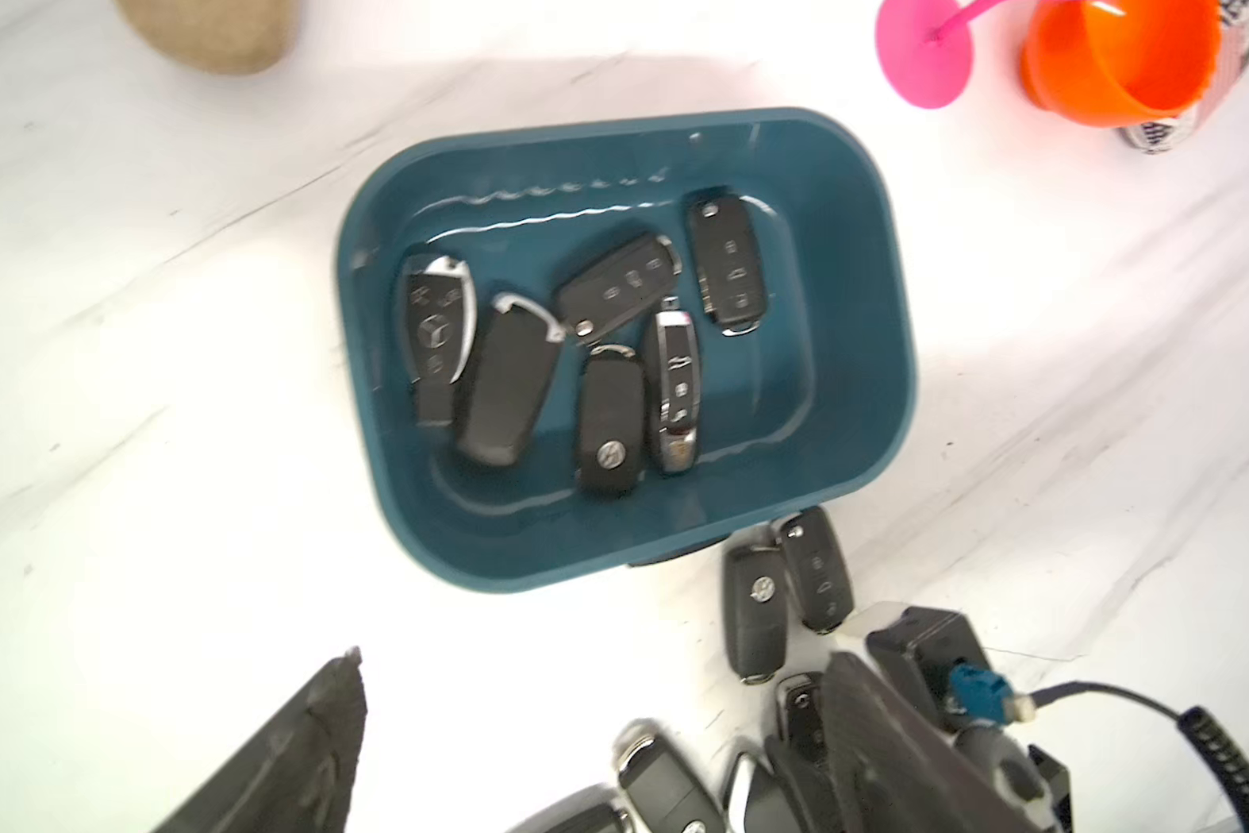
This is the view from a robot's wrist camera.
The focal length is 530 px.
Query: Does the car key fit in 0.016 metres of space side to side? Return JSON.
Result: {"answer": false}
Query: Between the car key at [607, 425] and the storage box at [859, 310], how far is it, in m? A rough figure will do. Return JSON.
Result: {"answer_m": 0.14}
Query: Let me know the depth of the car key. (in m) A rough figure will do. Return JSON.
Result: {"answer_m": 0.26}
